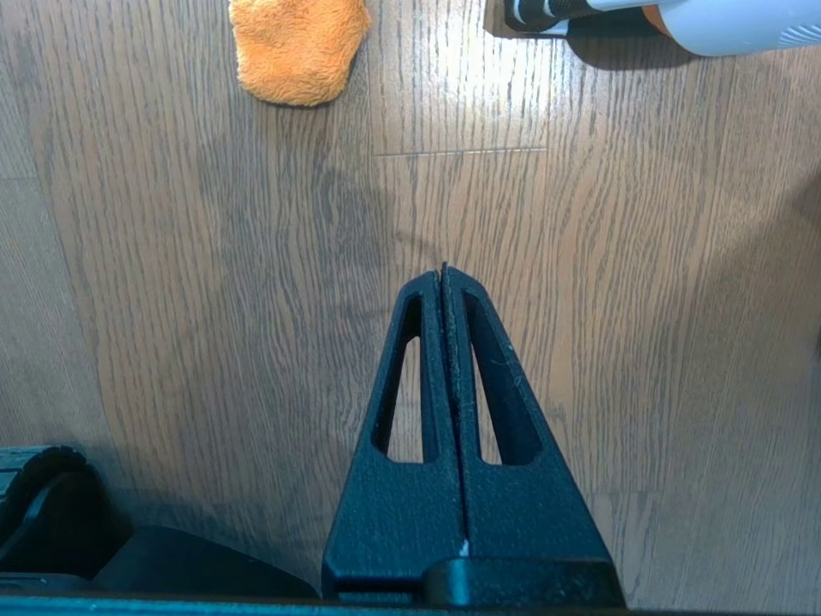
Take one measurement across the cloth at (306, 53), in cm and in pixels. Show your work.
Physical size ~ 8.1 cm
Edges: (236, 53), (356, 53)
Apparent size = 356 - 236 = 120 px
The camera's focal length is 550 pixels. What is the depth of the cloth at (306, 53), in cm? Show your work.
Distance from the camera = focal length * physical size / apparent size = 550 * 8.1 / 120 = 37.1 cm
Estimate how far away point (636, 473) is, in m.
0.51
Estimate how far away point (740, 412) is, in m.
0.48
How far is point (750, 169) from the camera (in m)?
0.41
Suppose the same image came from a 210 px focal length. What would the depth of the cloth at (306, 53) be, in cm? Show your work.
Distance from the camera = focal length * physical size / apparent size = 210 * 8.1 / 120 = 14.2 cm
